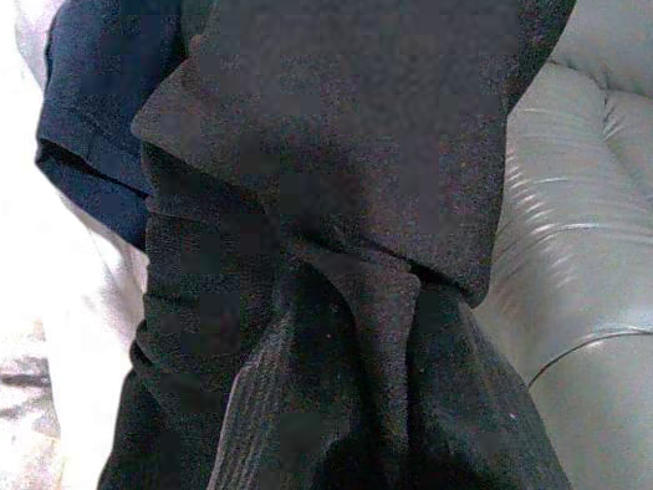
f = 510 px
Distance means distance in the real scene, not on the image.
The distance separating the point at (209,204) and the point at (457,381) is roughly 7.0 cm.
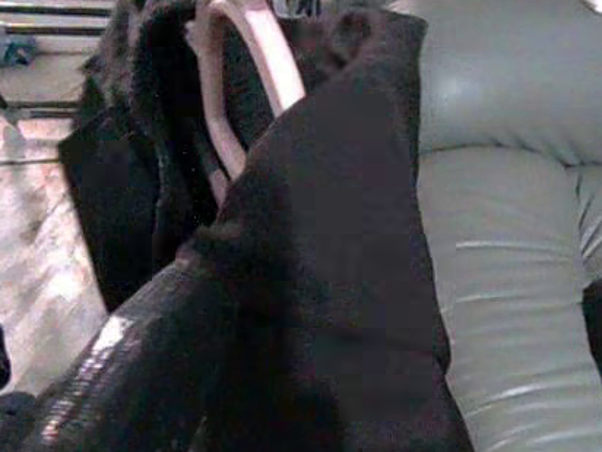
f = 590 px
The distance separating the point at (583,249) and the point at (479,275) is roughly 17.0 cm.
